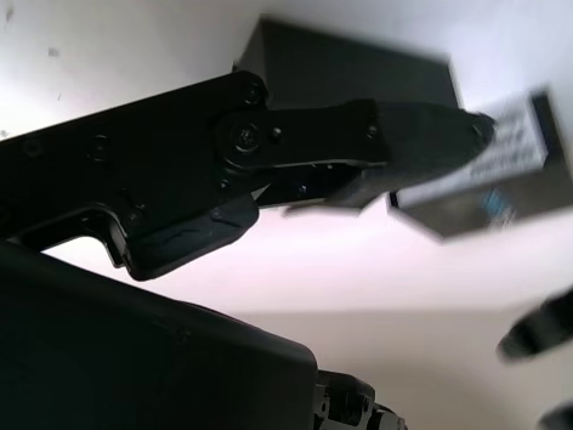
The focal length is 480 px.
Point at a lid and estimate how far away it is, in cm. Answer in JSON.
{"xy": [498, 180], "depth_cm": 24.1}
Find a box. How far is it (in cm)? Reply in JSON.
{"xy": [346, 63], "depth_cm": 18.2}
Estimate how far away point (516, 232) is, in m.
0.468
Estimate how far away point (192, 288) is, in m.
0.585
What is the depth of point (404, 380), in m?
1.099
